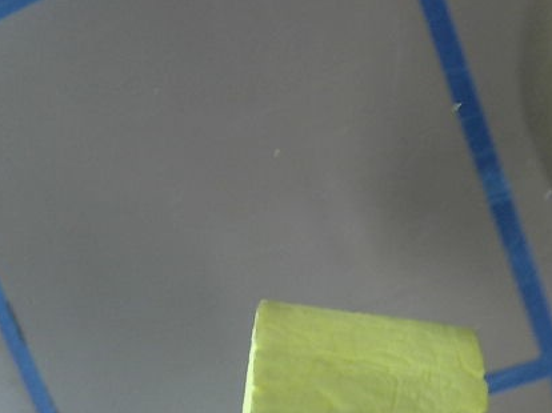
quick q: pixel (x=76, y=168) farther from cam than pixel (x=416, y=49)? Yes
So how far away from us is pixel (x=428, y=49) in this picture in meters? 0.255 m
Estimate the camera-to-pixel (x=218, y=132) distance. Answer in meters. 0.279 m
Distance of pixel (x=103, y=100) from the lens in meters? 0.287 m
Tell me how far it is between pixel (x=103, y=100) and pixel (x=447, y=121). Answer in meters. 0.154 m
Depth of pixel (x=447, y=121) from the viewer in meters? 0.258 m
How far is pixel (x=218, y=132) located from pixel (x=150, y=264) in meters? 0.071 m
